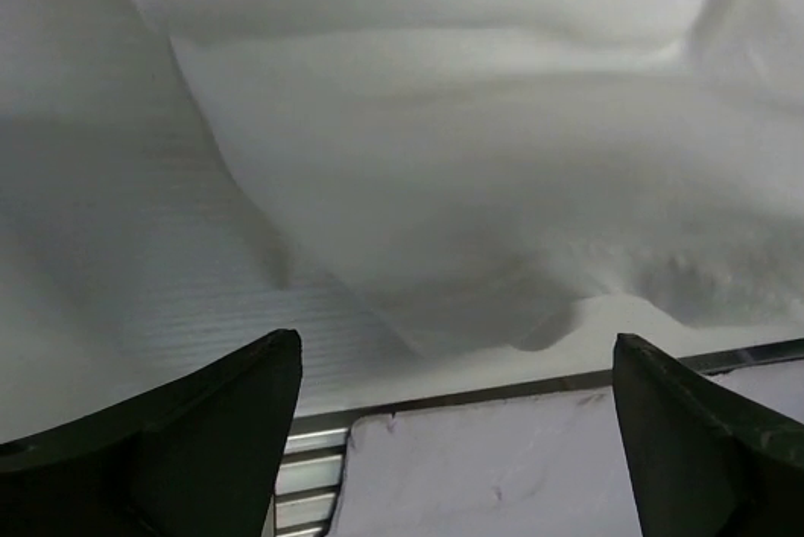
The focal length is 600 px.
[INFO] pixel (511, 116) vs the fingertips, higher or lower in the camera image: higher
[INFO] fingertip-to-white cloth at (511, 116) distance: 0.06 meters
